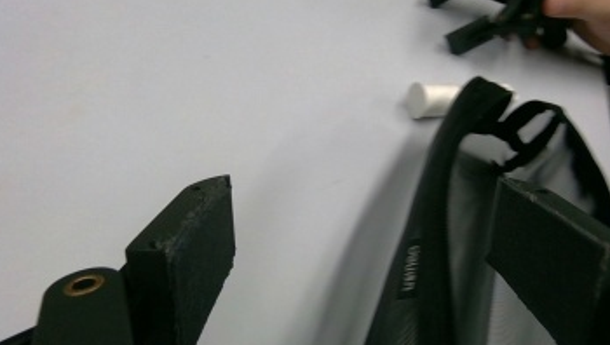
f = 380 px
<question>How far off is the spot at pixel (595, 68) from whoever took this picture? Roughly is fine.</question>
<answer>Depth: 15 inches.</answer>
<question>How far off is the spot at pixel (164, 61) from whoever took this picture? Roughly is fine.</question>
<answer>Depth: 11 inches.</answer>
<question>How far off is the spot at pixel (467, 150) from whoever took this picture? Roughly is fine.</question>
<answer>Depth: 11 inches.</answer>
<question>How far off is the spot at pixel (417, 152) from whoever took this picture? Roughly is fine.</question>
<answer>Depth: 11 inches.</answer>
